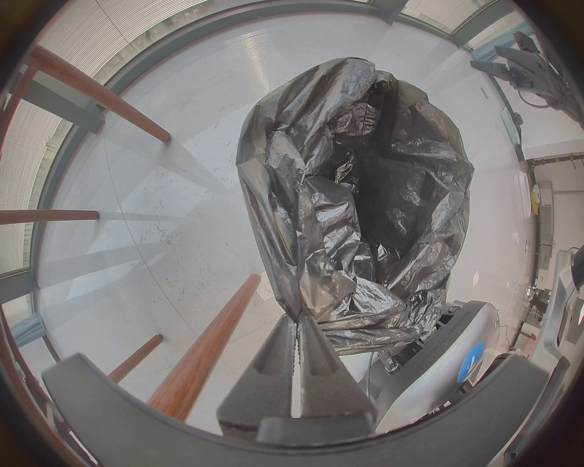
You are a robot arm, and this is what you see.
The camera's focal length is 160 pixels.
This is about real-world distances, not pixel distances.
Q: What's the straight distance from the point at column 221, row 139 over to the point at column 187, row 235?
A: About 0.236 meters
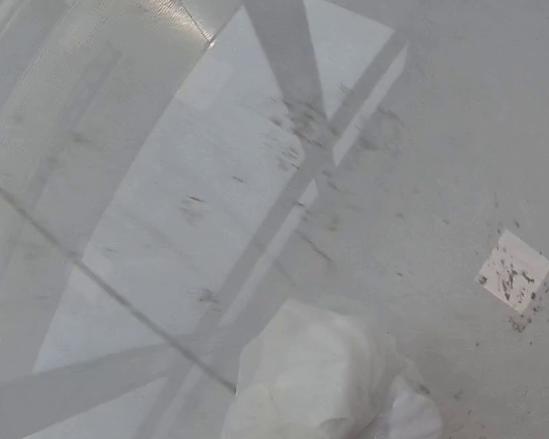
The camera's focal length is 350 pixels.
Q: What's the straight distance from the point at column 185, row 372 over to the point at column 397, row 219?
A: About 0.157 meters
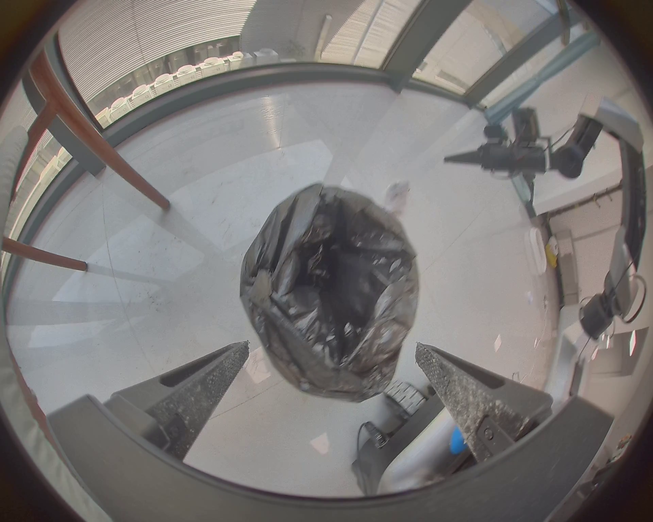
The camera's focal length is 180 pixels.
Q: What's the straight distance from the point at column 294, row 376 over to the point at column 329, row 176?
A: About 0.509 meters
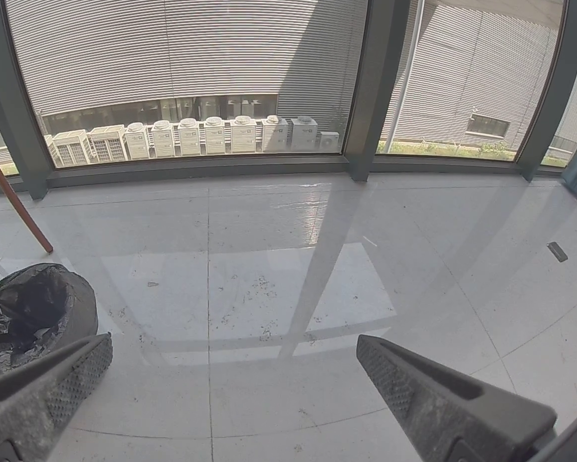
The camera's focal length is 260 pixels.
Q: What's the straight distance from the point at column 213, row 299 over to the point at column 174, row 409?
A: About 0.290 meters
